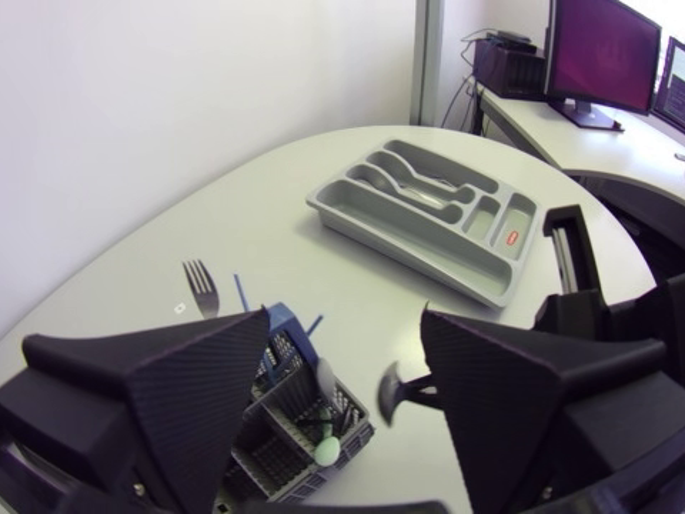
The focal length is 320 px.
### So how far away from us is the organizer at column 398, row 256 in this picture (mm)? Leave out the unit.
486

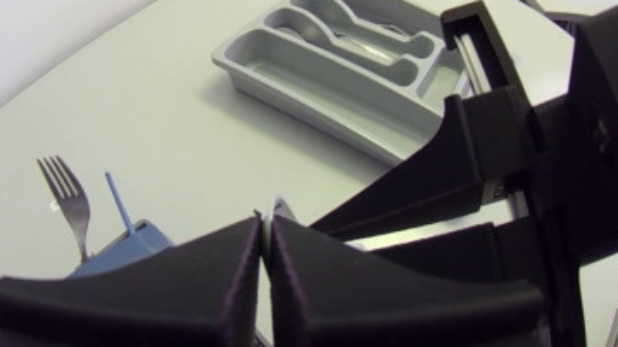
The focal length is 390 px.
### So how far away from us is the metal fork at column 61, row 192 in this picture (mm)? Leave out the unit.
237

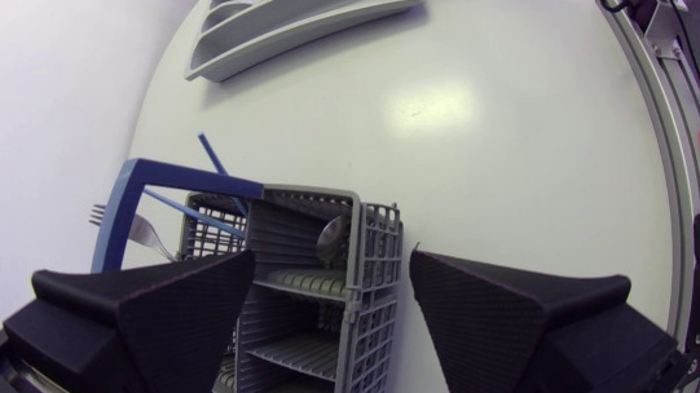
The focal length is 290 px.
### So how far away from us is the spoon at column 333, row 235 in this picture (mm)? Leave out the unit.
157

